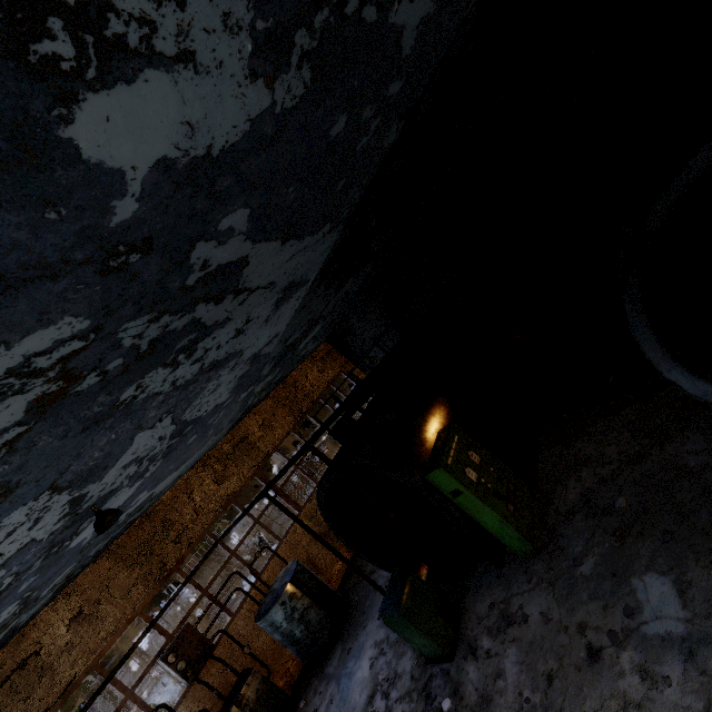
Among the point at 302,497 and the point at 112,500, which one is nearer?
the point at 112,500

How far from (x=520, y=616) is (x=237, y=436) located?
38.2ft

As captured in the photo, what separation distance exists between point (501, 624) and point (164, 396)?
694cm

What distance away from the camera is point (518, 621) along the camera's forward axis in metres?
5.91

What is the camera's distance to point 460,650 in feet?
21.3

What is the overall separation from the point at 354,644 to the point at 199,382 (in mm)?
8244

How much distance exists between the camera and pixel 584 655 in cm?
474

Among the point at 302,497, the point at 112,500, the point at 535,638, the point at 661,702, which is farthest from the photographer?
the point at 302,497

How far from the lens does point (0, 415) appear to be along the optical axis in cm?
305

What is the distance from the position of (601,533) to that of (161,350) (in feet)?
23.8

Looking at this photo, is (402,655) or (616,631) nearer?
(616,631)

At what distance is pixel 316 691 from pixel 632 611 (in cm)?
877

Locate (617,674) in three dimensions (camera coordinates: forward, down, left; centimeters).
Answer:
(430, 385, -317)

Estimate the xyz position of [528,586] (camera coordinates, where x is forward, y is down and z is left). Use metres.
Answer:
(6.21, 4.03, -3.02)

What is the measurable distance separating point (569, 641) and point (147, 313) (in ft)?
23.0

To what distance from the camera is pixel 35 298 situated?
2.54 m

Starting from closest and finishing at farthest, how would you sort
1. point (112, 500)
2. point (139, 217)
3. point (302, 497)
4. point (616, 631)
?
point (139, 217) < point (616, 631) < point (112, 500) < point (302, 497)

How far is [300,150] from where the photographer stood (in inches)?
163

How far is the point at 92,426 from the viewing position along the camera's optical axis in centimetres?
456

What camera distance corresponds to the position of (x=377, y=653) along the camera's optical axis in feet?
27.7

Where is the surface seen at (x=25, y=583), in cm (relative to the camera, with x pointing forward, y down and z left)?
(657, 420, 610)

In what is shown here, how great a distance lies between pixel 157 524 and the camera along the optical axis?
11.4 m

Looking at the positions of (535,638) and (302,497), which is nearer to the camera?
(535,638)
